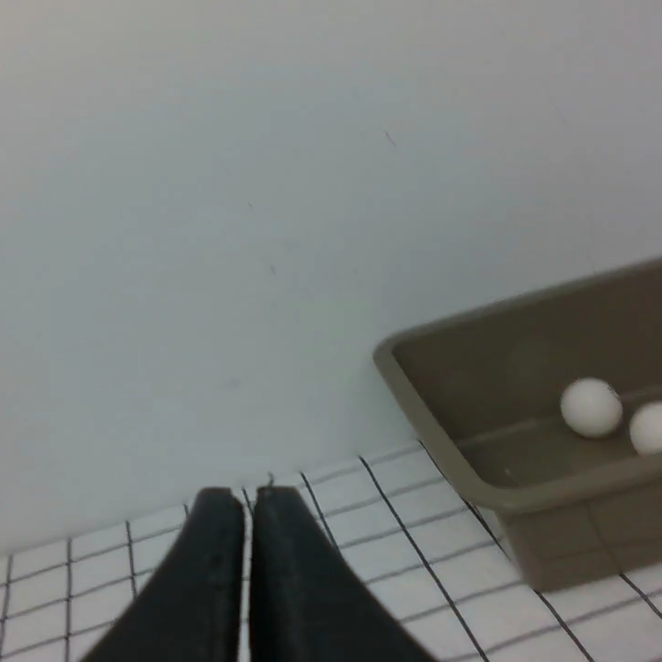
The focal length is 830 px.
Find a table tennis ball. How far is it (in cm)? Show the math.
Pixel: (591, 405)
Edges: (573, 383), (609, 432)
Span in pixels = sqrt((609 - 573)**2 + (432 - 383)**2) = 61 px
True span ~ 4.0 cm
Distance = focal length * true span / span in pixels = 830 * 4.0 / 61 = 54.4 cm
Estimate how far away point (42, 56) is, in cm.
47.7
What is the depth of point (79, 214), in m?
0.521
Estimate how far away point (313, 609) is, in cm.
8.3
